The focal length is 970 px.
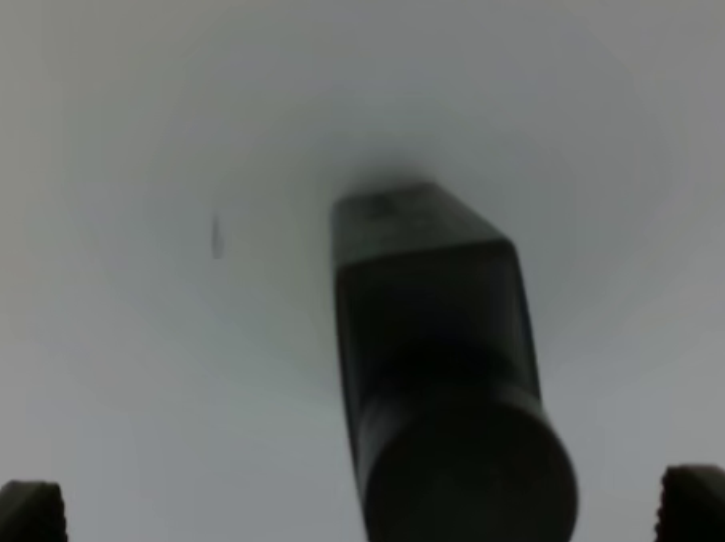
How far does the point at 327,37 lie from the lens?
253 mm

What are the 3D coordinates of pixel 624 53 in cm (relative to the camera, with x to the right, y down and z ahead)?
(6.9, -5.7, 25.9)

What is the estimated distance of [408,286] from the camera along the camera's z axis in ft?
0.536

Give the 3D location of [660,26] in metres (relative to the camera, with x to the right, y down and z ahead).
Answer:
(0.078, -0.064, 0.258)

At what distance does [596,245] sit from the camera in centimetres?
26.8

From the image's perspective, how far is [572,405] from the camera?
27.6 centimetres

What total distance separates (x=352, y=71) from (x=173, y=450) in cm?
11.5

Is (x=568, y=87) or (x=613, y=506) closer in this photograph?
(x=568, y=87)

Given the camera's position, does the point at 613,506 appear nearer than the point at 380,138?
No

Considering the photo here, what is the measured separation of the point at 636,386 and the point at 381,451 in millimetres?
159

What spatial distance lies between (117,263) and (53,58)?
0.183ft

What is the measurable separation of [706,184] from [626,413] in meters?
0.067

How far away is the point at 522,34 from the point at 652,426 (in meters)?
0.115

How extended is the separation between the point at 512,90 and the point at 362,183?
0.047 metres

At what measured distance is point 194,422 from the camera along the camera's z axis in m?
0.270

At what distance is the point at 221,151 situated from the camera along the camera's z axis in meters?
0.257

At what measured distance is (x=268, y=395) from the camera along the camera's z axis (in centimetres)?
27.0

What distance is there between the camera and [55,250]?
0.259 meters

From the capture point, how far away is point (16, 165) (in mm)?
255

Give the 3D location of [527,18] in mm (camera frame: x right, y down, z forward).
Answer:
(43, -66, 256)

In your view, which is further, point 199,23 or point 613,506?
point 613,506
